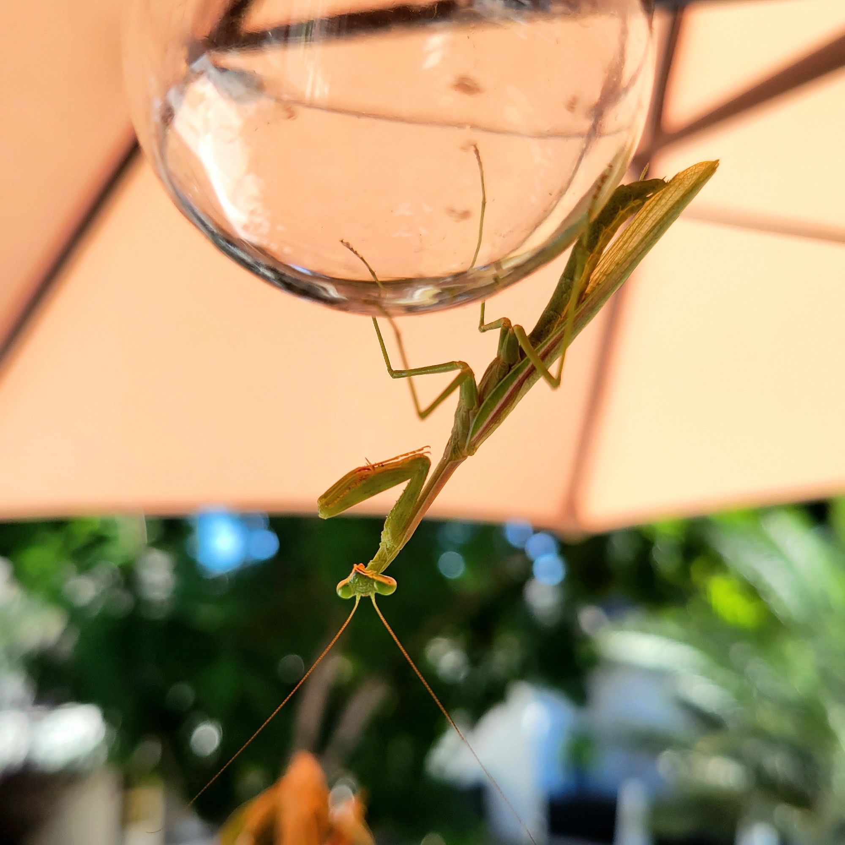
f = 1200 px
i need the depth for the praying mantis at (504, 375)
(in mm)
Answer:
158 mm
